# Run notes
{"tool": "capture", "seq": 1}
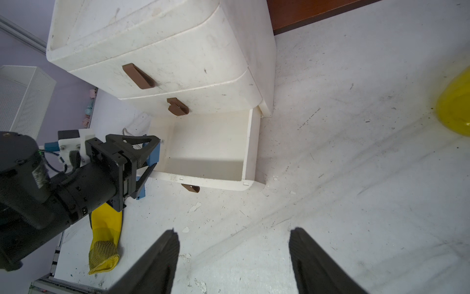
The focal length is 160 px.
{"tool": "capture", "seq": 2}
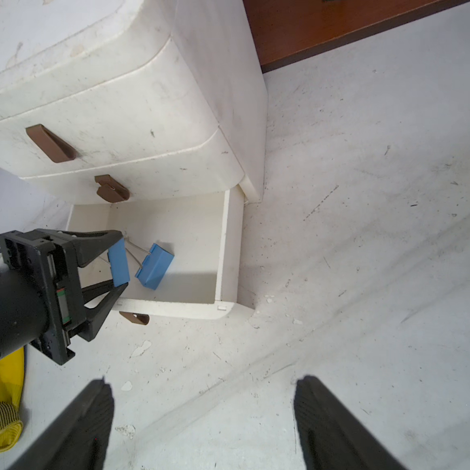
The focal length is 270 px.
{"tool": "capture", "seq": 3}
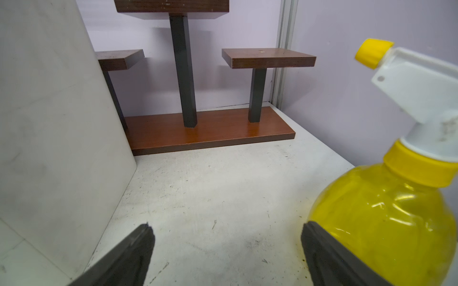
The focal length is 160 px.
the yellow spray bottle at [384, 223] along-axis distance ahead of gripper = 0.012 m
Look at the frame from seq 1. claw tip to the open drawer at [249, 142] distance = 0.186 m
